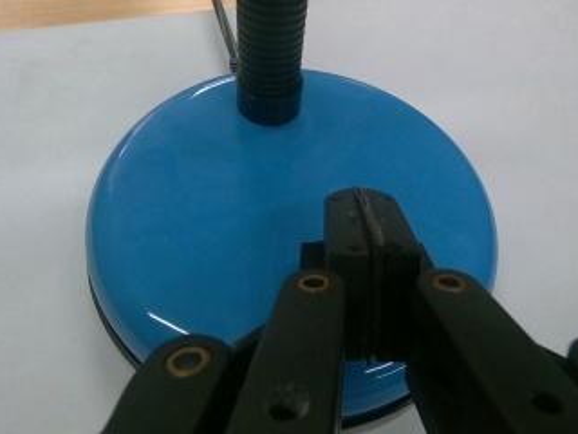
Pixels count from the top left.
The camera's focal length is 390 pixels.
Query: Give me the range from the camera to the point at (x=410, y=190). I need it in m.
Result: About 0.132 meters from the camera.
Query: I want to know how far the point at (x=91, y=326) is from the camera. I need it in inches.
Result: 5.0 inches.
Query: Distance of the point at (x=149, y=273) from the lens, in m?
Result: Roughly 0.111 meters.
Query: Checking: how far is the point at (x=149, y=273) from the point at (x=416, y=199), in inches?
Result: About 3.4 inches, straight-line.
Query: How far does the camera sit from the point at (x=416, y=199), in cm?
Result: About 13.0 centimeters.
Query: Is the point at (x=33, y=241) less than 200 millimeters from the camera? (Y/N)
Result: Y
